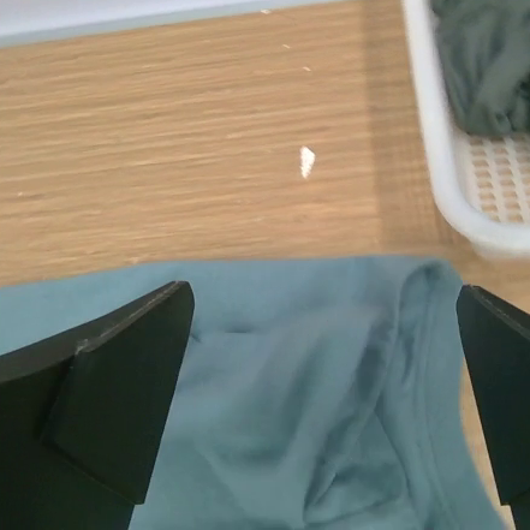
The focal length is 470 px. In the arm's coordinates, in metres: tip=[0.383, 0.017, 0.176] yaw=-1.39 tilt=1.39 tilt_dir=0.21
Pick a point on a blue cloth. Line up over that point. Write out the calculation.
Blue cloth: pixel (313, 418)
Going straight down, the gripper lands at: (355, 399)
Offset right in the image ≈ -0.026 m
Offset up in the image ≈ -0.010 m
Image right, in the arm's axes = (cos(yaw), sin(yaw)) = (cos(-1.39), sin(-1.39)) = (0.180, -0.984)
Image up, in the arm's axes = (-sin(yaw), cos(yaw)) = (0.984, 0.180)
Move = offset right · image right + offset up · image up = -0.026 · (0.180, -0.984) + (-0.010) · (0.984, 0.180) = (-0.015, 0.024) m
New position = tip + move = (0.383, 0.017) + (-0.015, 0.024) = (0.368, 0.041) m
Distance to move = √((-0.015)² + 0.024²) = 0.028 m
Already lined up (within 0.02 m)? 0.028 ≥ 0.02, so no
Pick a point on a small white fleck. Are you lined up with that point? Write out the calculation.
Small white fleck: pixel (308, 156)
Going straight down, the gripper lands at: (355, 399)
Offset right in the image ≈ -0.033 m
Offset up in the image ≈ 0.186 m
Image right, in the arm's axes = (cos(yaw), sin(yaw)) = (cos(-1.39), sin(-1.39)) = (0.180, -0.984)
Image up, in the arm's axes = (-sin(yaw), cos(yaw)) = (0.984, 0.180)
Move = offset right · image right + offset up · image up = -0.033 · (0.180, -0.984) + 0.186 · (0.984, 0.180) = (0.177, 0.066) m
New position = tip + move = (0.383, 0.017) + (0.177, 0.066) = (0.560, 0.083) m
Distance to move = √(0.177² + 0.066²) = 0.189 m
Lined up (within 0.02 m)? 0.189 ≥ 0.02, so no
